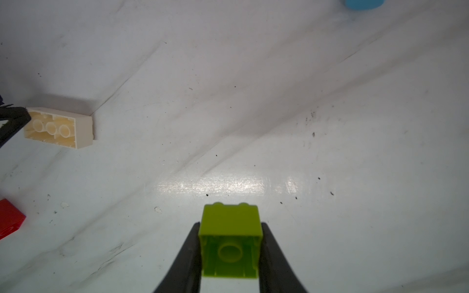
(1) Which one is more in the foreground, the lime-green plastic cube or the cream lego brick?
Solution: The lime-green plastic cube.
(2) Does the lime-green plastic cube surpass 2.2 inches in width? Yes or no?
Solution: No.
